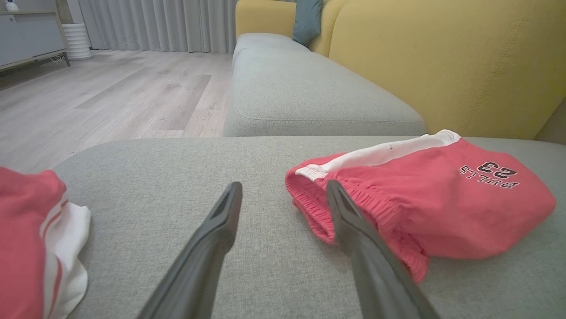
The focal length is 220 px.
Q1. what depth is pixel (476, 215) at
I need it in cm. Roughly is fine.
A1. 18 centimetres

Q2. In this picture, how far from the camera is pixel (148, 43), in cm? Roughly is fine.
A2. 303 centimetres

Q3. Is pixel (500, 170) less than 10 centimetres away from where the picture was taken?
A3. no

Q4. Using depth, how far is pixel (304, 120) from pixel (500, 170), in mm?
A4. 370 millimetres

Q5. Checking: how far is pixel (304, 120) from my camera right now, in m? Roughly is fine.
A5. 0.53 metres

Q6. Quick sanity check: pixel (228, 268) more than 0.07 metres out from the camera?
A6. yes

